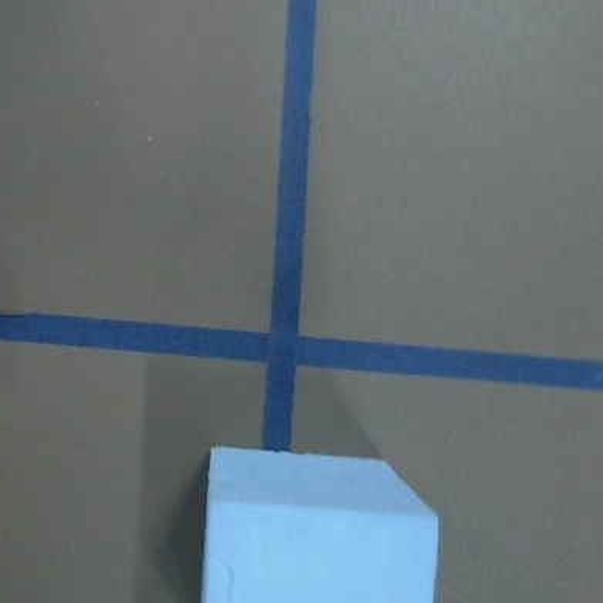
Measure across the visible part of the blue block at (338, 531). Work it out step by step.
True size ≈ 5.8 cm
Endpoints: (207, 524), (437, 537)
Apparent size = √((437 - 207)² + (537 - 524)²) = 230 px
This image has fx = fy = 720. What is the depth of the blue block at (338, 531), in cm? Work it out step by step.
Depth = focal length · true size / apparent size = 720 · 5.8 / 230 = 18.2 cm
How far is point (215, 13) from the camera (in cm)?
25.1
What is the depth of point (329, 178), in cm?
24.7
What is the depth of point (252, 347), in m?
0.244
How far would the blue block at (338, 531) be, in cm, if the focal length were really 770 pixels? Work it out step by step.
Depth = focal length · true size / apparent size = 770 · 5.8 / 230 = 19.4 cm
